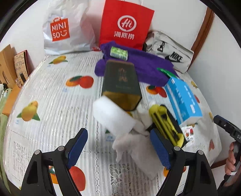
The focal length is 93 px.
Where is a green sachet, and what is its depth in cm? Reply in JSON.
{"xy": [167, 73], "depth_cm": 35.4}
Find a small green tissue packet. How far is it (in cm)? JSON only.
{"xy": [119, 53], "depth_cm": 32.6}
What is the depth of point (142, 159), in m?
0.136
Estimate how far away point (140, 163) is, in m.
0.134
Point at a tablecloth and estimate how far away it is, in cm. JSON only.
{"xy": [52, 98], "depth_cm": 19.5}
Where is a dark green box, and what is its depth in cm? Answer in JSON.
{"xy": [122, 84], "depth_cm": 17.9}
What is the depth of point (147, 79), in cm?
28.8
